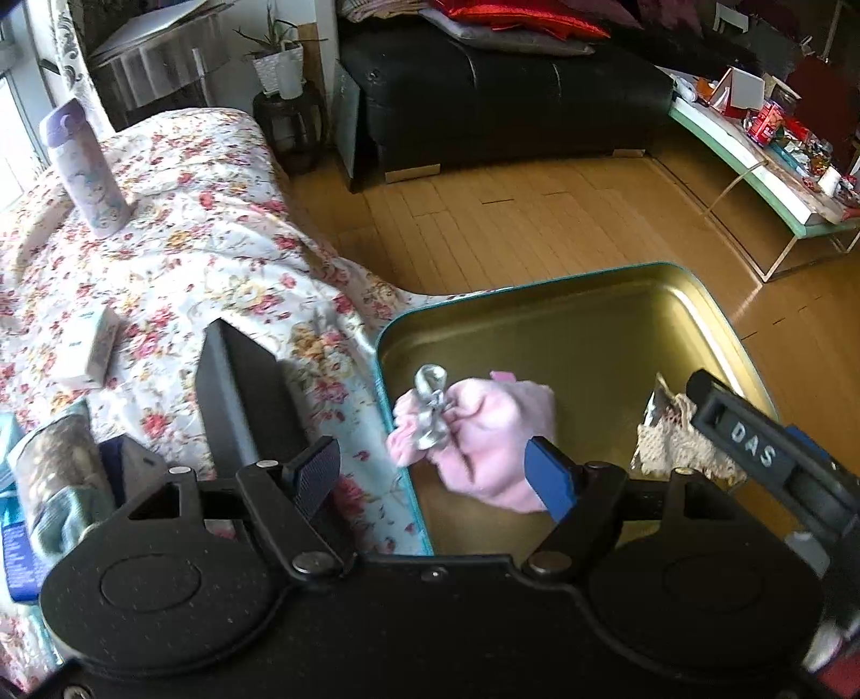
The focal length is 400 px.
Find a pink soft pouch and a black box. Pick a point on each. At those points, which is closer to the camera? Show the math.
Pink soft pouch: at (489, 430), depth ~ 20.8 cm
Black box: at (236, 398), depth ~ 18.3 cm
Comparison: 18.3 < 20.8
Answer: black box
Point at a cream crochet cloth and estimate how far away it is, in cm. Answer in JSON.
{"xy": [672, 441], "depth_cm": 22.2}
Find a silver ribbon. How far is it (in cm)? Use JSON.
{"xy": [432, 408], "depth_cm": 20.6}
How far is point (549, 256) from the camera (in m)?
0.85
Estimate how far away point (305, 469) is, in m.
0.10
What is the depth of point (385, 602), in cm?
5.1
